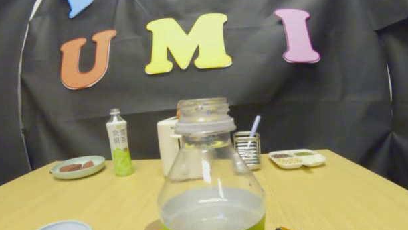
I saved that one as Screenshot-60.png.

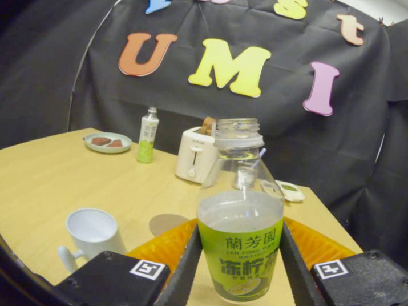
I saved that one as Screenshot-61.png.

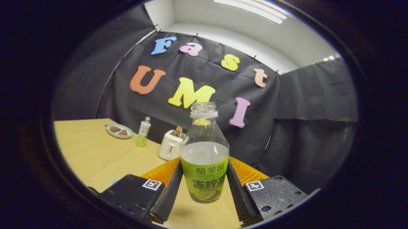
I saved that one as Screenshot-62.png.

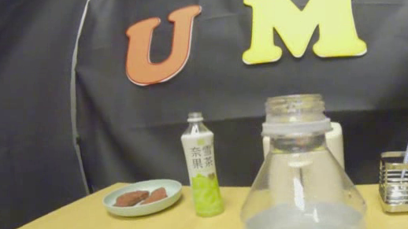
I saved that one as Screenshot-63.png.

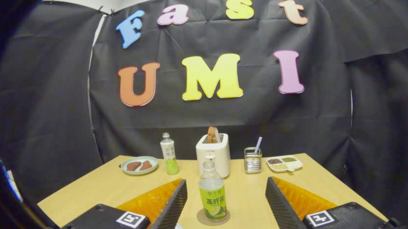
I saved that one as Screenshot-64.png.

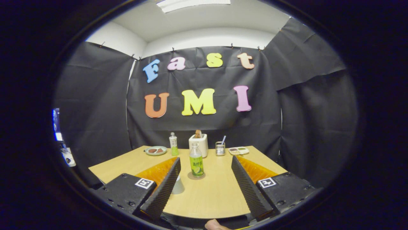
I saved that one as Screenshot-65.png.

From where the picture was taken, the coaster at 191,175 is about 0.42 m away.
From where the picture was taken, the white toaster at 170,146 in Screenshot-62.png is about 0.47 m away.
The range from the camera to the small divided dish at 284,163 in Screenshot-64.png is 0.59 m.
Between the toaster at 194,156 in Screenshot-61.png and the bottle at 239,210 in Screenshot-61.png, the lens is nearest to the bottle.
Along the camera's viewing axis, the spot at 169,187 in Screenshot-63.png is 0.58 m out.
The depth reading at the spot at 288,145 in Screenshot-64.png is 0.78 m.
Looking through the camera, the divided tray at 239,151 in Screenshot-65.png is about 0.71 m away.
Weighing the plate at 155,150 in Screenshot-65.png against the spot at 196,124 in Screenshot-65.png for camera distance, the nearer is the plate at 155,150 in Screenshot-65.png.
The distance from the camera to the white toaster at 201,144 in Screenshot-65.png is 0.66 m.
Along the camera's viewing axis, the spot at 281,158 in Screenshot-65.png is 0.81 m out.
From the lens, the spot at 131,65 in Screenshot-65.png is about 0.92 m away.
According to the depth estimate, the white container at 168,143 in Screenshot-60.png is 0.48 m from the camera.
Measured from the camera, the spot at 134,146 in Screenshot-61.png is 0.72 m away.
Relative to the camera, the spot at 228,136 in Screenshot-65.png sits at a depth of 0.93 m.
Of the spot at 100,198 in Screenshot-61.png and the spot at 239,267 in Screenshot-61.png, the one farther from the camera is the spot at 100,198 in Screenshot-61.png.
